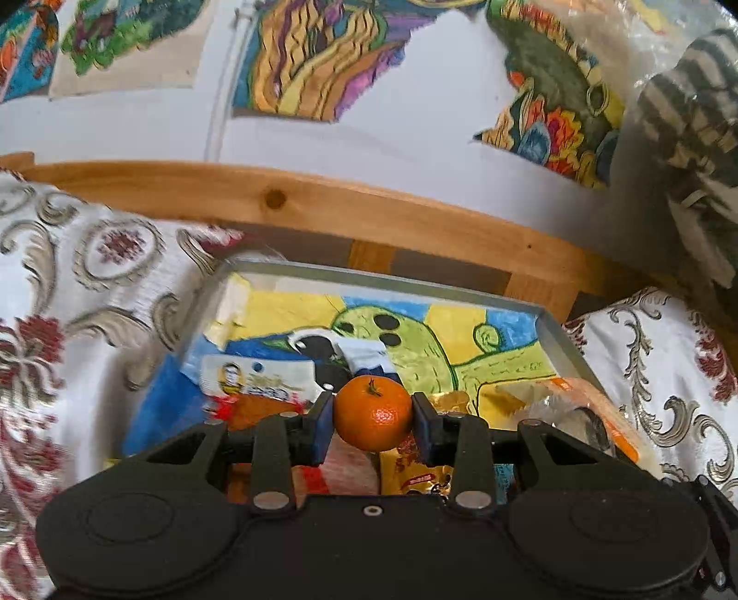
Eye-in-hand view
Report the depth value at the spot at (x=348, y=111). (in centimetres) It's roughly 35 centimetres from the lens.
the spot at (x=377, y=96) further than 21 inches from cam no
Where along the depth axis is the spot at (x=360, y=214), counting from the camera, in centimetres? Roughly 34 centimetres.
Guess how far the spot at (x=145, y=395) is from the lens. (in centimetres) Depth: 17 centimetres.
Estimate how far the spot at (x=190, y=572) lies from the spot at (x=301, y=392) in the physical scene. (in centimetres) About 20 centimetres.
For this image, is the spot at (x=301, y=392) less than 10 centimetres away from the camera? no
